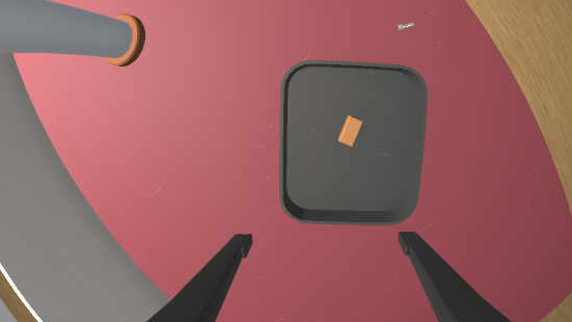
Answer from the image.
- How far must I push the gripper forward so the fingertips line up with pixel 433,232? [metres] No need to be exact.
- approx. 0.29 m
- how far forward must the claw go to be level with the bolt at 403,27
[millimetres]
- approx. 287 mm
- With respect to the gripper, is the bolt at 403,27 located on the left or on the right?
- right
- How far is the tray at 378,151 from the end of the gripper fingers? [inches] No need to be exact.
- approx. 12 in
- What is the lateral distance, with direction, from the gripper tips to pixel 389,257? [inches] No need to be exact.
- right by 4 in
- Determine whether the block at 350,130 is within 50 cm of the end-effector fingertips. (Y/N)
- Y
